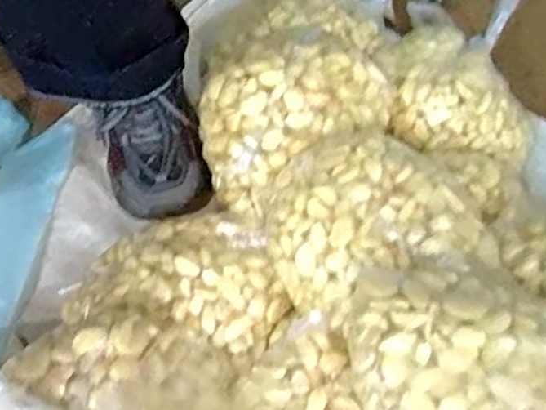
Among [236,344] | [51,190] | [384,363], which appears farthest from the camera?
[51,190]

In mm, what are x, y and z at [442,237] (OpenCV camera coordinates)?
(130, 25, 466)

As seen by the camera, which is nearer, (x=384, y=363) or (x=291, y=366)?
(x=384, y=363)

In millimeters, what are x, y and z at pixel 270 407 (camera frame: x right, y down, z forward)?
(-2, 163, 478)

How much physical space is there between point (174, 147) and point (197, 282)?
0.142 meters

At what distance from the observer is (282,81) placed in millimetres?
543

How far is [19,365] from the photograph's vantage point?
442mm

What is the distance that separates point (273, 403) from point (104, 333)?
5.70 inches

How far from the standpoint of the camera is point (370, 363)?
0.406 m

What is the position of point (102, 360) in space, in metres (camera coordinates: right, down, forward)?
(-0.131, 0.119, 0.450)

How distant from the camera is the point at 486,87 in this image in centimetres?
59.5

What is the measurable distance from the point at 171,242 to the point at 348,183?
0.570 feet

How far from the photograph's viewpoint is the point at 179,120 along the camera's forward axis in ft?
1.932

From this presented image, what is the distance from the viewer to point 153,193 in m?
0.576

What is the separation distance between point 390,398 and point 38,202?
1.359 feet

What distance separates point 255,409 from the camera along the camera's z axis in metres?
0.482

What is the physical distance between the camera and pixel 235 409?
487mm

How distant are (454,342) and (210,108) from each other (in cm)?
29.0

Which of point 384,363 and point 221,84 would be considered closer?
point 384,363

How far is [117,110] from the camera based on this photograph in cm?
55.7

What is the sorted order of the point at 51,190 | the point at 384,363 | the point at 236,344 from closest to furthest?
the point at 384,363 < the point at 236,344 < the point at 51,190

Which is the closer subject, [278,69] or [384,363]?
[384,363]

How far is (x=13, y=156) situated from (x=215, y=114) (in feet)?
0.824
